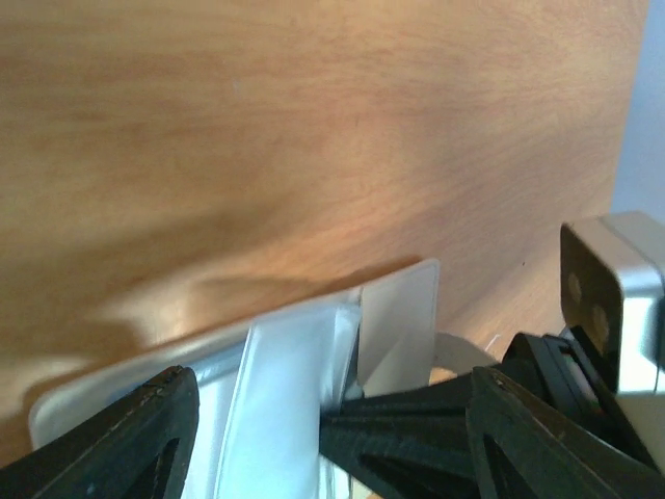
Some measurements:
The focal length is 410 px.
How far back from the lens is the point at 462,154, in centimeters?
19.9 cm
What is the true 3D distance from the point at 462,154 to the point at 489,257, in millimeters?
82 mm
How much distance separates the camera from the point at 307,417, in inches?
5.4 in
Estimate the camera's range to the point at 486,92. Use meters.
0.205 m
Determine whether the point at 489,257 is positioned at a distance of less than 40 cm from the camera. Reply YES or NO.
YES
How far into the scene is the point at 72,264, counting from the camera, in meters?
0.084 m
